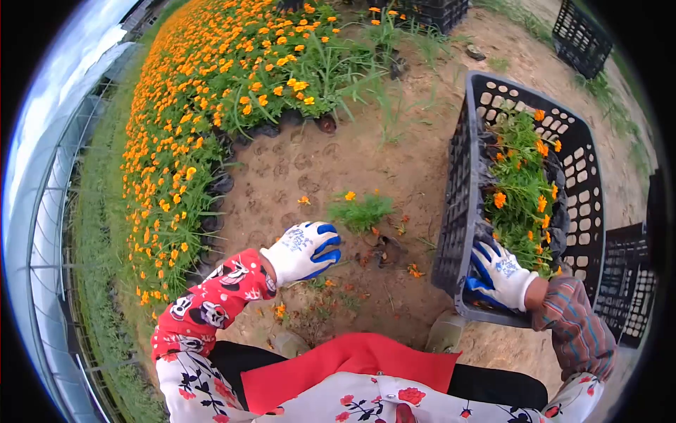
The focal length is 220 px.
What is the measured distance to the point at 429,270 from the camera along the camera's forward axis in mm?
512

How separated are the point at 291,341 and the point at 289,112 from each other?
0.749 metres

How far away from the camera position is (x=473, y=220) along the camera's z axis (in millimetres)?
259

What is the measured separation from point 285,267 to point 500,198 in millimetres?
403

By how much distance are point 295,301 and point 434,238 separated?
0.439 m

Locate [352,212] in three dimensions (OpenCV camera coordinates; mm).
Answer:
(42, -26, 487)

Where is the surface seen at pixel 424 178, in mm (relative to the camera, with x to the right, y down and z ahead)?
(245, -124, 542)

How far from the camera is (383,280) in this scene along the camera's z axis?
1.794ft

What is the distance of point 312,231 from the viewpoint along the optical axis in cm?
34.0

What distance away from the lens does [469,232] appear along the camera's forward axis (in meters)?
0.257

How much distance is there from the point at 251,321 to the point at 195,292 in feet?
1.606

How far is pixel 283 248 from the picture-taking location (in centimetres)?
31.7

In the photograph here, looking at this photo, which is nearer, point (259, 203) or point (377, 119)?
point (377, 119)

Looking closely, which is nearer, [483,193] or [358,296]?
[483,193]

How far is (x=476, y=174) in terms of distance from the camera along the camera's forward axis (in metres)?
0.265

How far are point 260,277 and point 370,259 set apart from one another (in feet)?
1.142

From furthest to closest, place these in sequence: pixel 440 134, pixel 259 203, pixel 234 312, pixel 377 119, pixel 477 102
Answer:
1. pixel 259 203
2. pixel 377 119
3. pixel 440 134
4. pixel 477 102
5. pixel 234 312

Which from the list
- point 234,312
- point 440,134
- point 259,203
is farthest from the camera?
point 259,203

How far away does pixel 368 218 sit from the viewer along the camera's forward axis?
48.0 cm

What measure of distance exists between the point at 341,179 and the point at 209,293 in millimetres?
468

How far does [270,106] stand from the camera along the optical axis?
54.7 centimetres

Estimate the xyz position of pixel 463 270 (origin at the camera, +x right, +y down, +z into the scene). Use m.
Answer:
(0.178, 0.064, 0.254)

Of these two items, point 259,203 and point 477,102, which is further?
point 259,203
